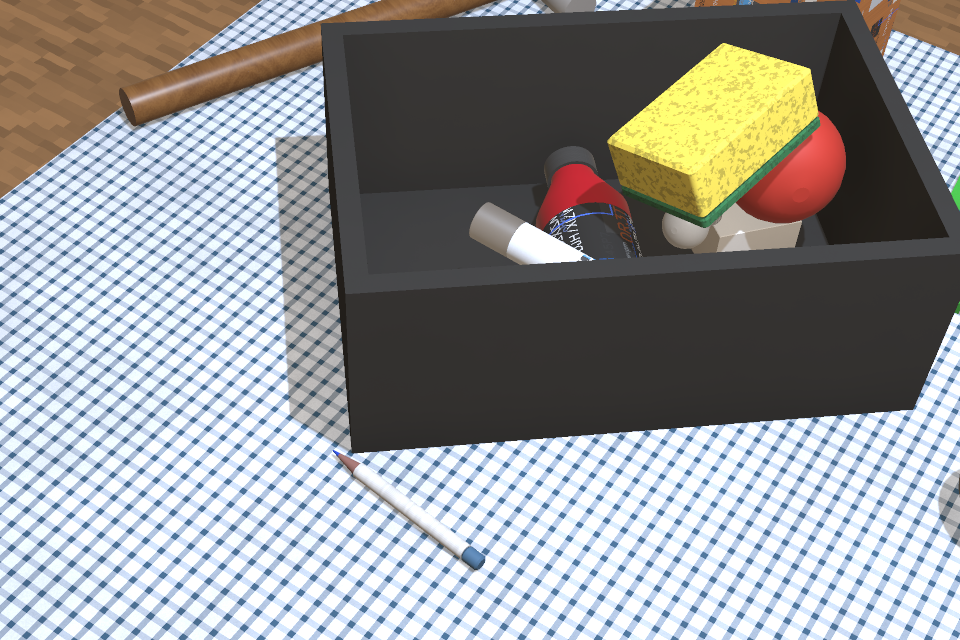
distance the sponge near <715, 133> and the pen near <414, 512>
(in millimetres)
approx. 237 millimeters
Point <405, 178> and the sponge near <715, 133>: which one is nearer to the camera?
the sponge near <715, 133>
need distance point <752, 214> to point <79, 188>
(in millimetres)
approx. 394 millimeters
